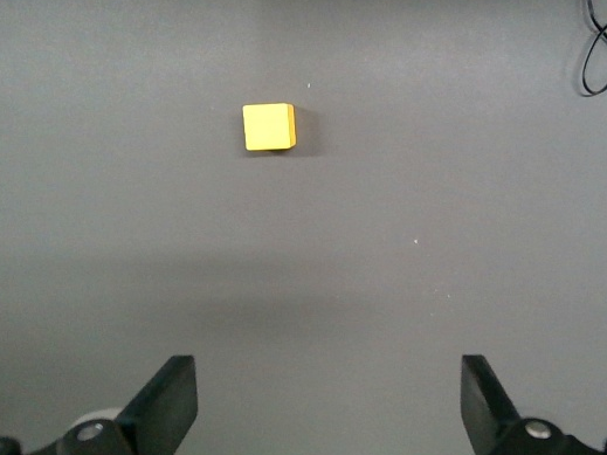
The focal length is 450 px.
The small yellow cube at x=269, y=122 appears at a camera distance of 50.9 centimeters.
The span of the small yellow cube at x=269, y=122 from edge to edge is 5.5 centimeters.
